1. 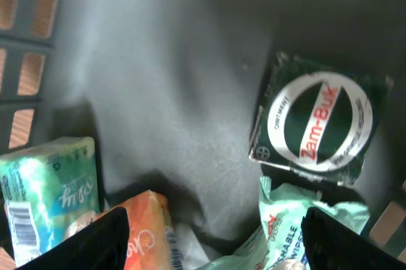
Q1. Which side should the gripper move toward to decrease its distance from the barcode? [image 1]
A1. left

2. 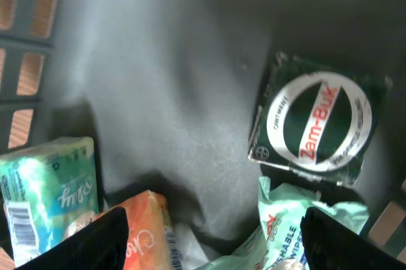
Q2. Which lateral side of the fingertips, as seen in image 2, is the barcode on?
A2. left

